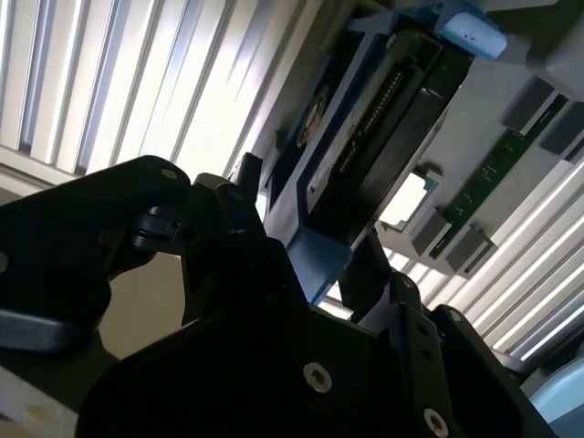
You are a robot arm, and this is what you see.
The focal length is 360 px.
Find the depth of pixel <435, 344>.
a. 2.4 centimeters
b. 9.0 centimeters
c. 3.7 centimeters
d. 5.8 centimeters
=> b
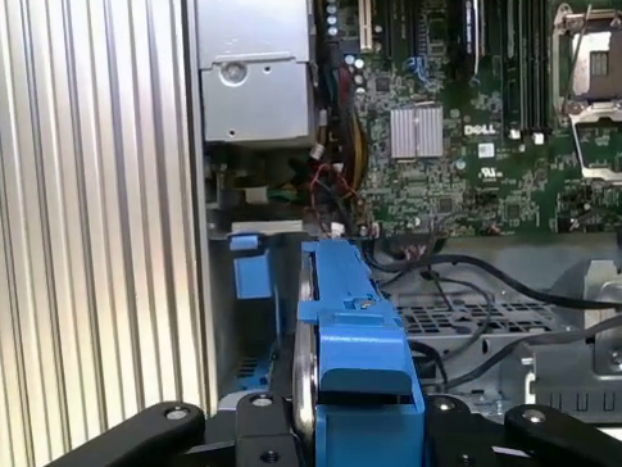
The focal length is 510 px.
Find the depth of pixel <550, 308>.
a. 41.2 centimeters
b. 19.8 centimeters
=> a
